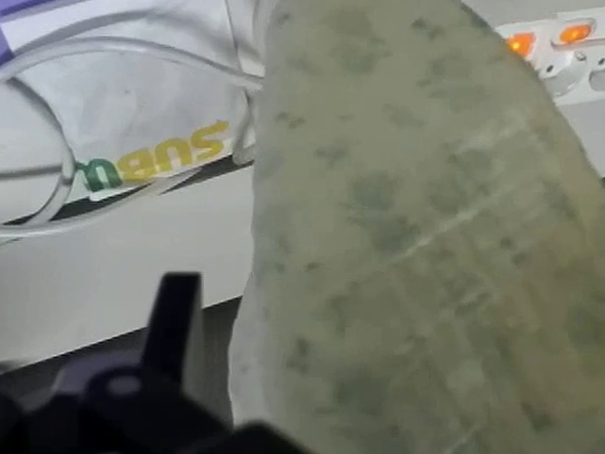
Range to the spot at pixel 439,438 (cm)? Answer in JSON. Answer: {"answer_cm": 21}
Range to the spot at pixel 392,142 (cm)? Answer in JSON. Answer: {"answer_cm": 25}
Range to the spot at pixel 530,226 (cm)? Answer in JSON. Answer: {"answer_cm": 24}
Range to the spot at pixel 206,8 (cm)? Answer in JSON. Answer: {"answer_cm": 49}
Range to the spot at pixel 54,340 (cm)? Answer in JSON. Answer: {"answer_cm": 70}
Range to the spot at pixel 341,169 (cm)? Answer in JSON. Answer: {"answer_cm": 24}
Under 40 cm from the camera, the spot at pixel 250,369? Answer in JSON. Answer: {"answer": true}
